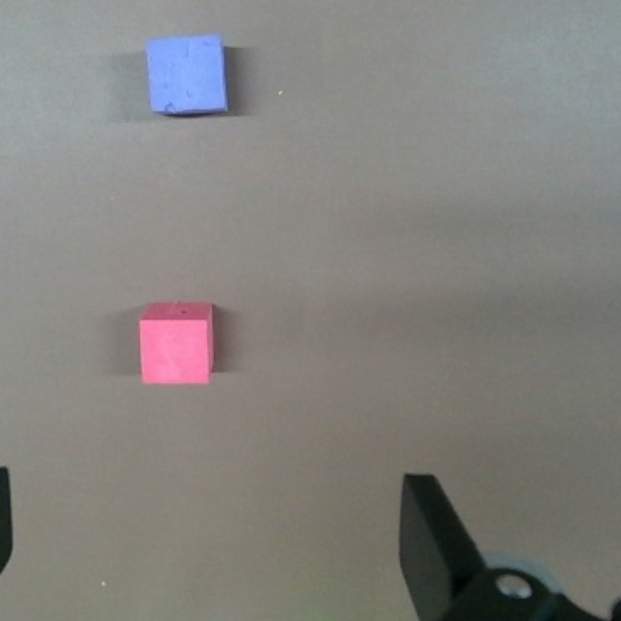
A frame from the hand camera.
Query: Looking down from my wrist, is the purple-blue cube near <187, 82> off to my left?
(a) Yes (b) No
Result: a
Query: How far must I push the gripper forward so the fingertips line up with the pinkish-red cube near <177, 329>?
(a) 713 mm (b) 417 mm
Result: b
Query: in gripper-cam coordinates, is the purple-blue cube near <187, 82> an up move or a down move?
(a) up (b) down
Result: a
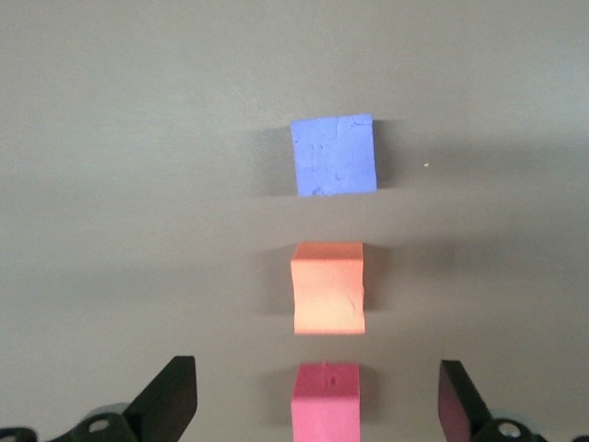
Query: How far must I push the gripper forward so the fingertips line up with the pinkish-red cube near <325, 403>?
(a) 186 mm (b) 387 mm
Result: a
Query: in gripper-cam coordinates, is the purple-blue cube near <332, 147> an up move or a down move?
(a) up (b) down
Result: a
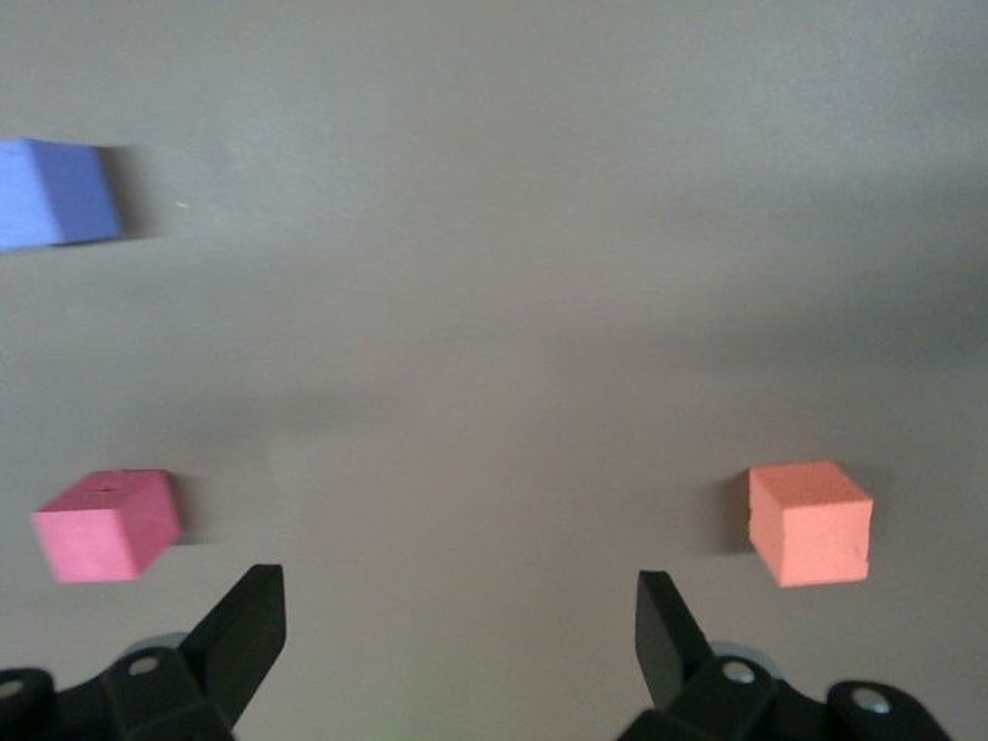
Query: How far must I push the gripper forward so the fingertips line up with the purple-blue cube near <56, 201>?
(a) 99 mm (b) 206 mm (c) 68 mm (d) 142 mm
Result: b
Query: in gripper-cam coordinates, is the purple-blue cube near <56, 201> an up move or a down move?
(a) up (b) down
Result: a
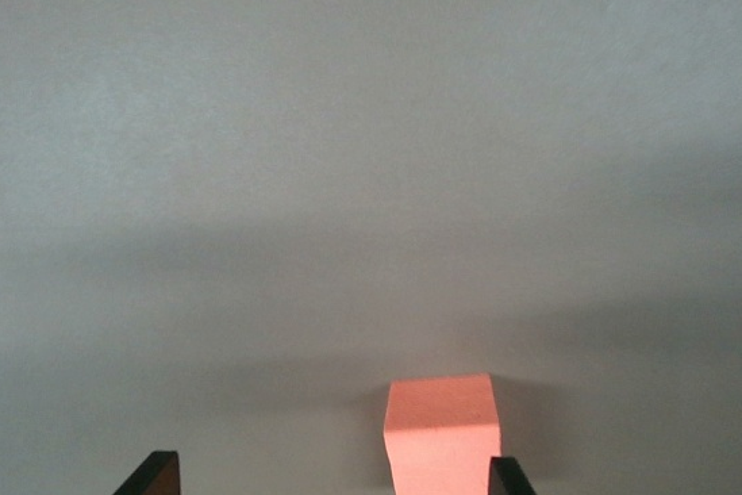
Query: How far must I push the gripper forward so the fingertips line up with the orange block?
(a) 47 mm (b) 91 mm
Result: b
